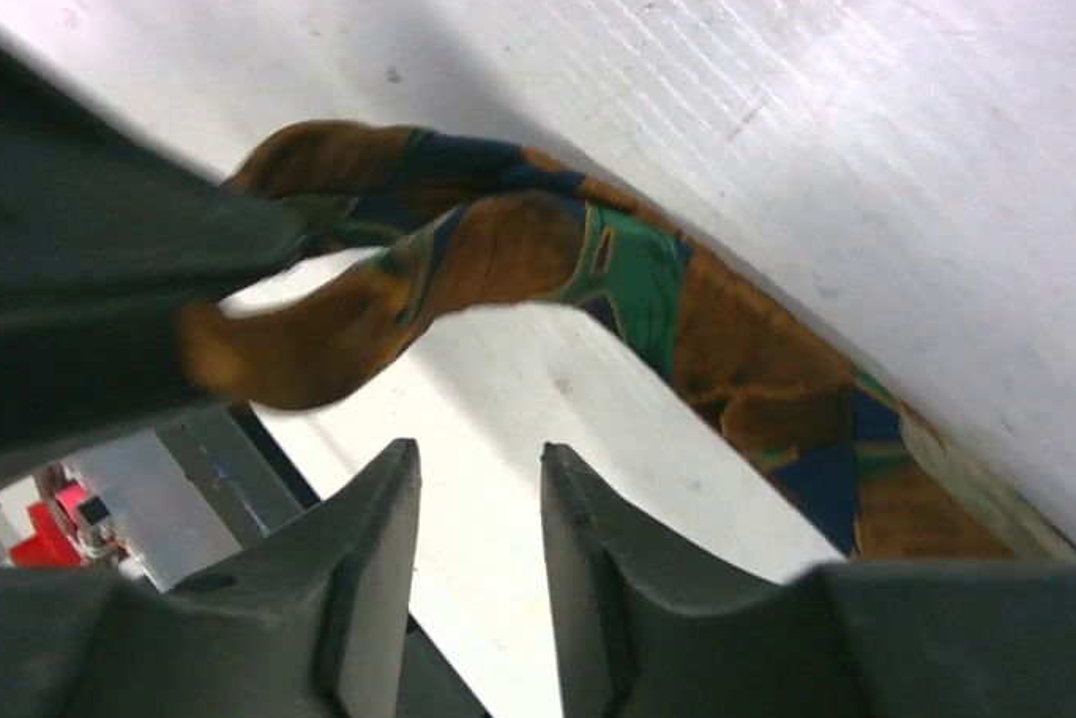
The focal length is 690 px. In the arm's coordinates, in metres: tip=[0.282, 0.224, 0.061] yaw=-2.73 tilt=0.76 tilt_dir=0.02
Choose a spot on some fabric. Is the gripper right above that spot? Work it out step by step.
Fabric: pixel (508, 231)
Where the gripper would land: (599, 365)
Offset right in the image: about -0.007 m
Offset up in the image: about 0.044 m
Image right, in the arm's axes = (cos(yaw), sin(yaw)) = (cos(-2.73), sin(-2.73)) = (-0.916, -0.400)
Image up, in the arm's axes = (-sin(yaw), cos(yaw)) = (0.400, -0.916)
Move = offset right * image right + offset up * image up = -0.007 * (-0.916, -0.400) + 0.044 * (0.400, -0.916) = (0.024, -0.038) m
Target = tip + move = (0.282, 0.224) + (0.024, -0.038) = (0.306, 0.186) m
Length of the move = sqrt(0.024^2 + (-0.038)^2) = 0.045 m
Lined up (within 0.02 m)? 0.045 >= 0.02, so no
